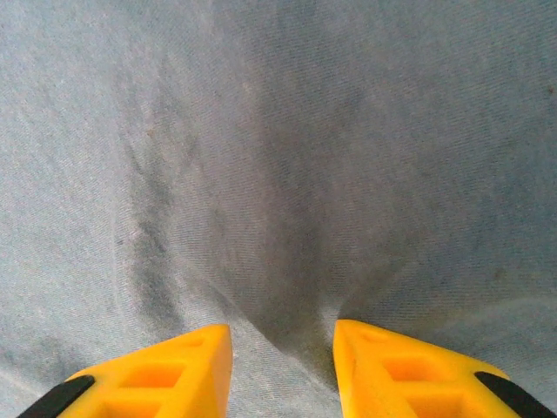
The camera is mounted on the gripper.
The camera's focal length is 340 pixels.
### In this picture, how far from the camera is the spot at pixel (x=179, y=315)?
Roughly 11.5cm.

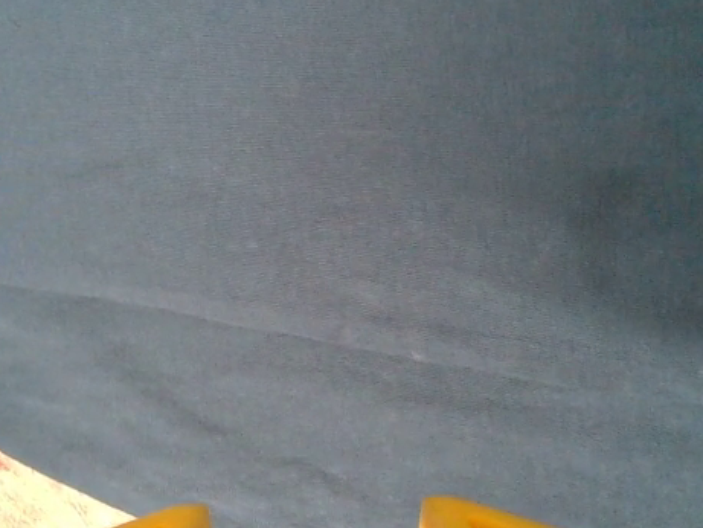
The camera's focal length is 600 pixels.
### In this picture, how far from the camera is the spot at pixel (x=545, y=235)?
Roughly 14.0cm.

